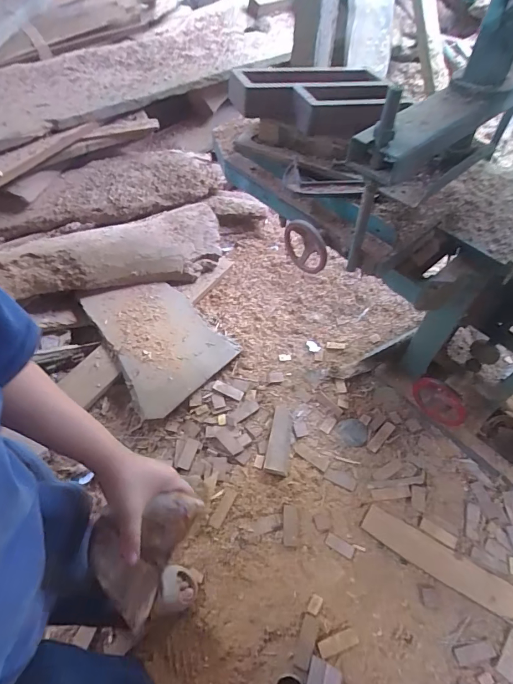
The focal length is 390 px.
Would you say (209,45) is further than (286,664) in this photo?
Yes

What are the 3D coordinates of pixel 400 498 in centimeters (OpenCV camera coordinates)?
(47.3, 51.3, 128.9)

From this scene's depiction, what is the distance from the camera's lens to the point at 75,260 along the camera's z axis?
1.608 meters

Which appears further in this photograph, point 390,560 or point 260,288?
point 260,288

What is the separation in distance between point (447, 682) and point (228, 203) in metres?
2.022

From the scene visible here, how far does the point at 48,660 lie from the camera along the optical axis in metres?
0.611

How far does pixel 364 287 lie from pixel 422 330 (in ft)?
1.596

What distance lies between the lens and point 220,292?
73.14 inches

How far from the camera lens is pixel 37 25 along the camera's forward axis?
1.914 metres

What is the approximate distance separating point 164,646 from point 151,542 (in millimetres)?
864

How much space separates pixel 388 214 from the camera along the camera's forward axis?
0.949 metres

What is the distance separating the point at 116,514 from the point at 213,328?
1.260 meters

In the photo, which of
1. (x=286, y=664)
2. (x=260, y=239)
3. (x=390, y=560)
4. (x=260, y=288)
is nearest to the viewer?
(x=286, y=664)

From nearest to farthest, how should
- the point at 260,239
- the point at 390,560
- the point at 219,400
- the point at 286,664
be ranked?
the point at 286,664, the point at 390,560, the point at 219,400, the point at 260,239

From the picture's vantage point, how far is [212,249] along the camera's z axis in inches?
71.82

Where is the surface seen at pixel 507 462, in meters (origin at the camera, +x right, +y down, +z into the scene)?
(0.844, 0.406, 1.323)

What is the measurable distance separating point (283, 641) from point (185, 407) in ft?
2.544

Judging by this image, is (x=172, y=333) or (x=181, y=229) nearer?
(x=172, y=333)

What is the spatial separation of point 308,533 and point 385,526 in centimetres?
24.5

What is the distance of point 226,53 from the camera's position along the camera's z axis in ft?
7.406

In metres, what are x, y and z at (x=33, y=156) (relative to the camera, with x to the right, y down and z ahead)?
(-0.973, -0.808, 1.714)

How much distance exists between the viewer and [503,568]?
119.1 centimetres

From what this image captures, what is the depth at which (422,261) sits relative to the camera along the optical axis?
990 mm
